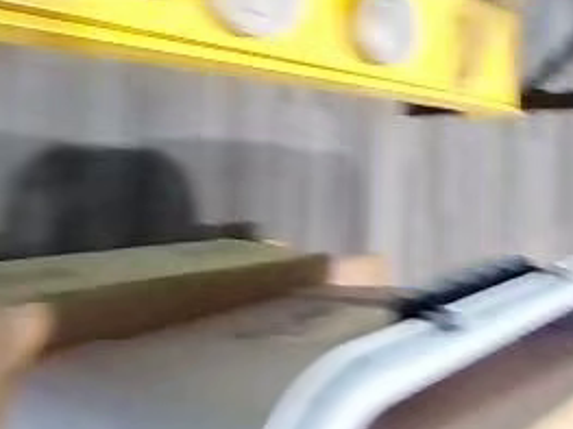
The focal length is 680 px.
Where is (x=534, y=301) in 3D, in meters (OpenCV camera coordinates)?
(0.160, 0.057, 0.424)

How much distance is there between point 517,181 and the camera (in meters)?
1.273

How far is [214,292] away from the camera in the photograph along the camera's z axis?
2.165 ft

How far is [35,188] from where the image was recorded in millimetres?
695

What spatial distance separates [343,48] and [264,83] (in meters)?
0.238

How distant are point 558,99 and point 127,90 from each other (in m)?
0.532

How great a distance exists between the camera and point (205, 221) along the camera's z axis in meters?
0.816

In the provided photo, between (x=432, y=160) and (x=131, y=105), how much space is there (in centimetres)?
51.8

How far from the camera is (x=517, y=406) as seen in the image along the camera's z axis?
1.161 feet

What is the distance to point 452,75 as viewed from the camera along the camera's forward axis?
75.8 cm

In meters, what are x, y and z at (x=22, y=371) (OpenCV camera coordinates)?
(-0.182, 0.111, 0.544)

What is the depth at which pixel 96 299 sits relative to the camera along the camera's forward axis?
58.5 centimetres

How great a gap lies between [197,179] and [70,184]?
139 mm

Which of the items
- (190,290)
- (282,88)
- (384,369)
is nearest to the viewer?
(384,369)

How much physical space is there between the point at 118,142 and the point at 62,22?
282 mm

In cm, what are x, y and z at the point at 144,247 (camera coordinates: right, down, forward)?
(-14.4, 3.3, 77.0)

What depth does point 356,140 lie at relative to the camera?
96.8 cm

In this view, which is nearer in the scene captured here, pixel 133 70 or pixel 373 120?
pixel 133 70

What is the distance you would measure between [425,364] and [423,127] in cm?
76.3

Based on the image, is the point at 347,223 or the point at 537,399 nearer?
the point at 537,399

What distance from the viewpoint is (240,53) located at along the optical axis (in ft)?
1.809

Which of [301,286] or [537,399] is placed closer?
[537,399]

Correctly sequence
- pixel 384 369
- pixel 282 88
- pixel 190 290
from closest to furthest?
1. pixel 384 369
2. pixel 190 290
3. pixel 282 88
